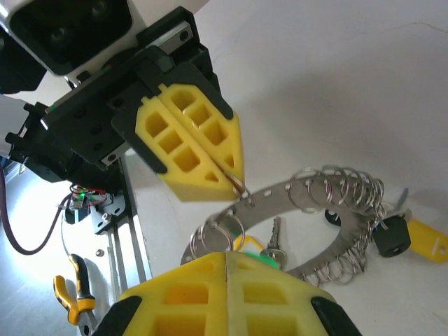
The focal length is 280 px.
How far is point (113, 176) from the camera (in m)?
0.43
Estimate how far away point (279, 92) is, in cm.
35.3
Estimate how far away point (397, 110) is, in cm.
26.3
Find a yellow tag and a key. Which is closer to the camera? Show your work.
Yellow tag: pixel (428, 241), depth ~ 19.5 cm
Key: pixel (273, 251), depth ~ 26.0 cm
Depths: 19.5 < 26.0
Closer to the camera: yellow tag
